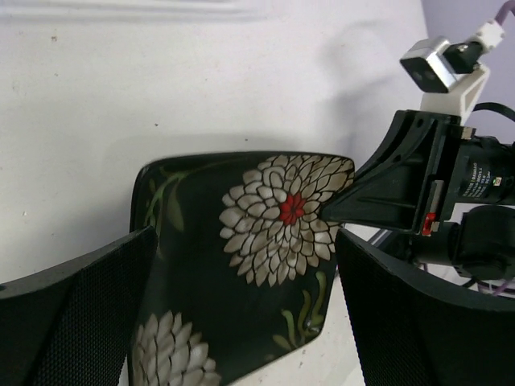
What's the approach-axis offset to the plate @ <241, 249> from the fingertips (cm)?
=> around 3.9 cm
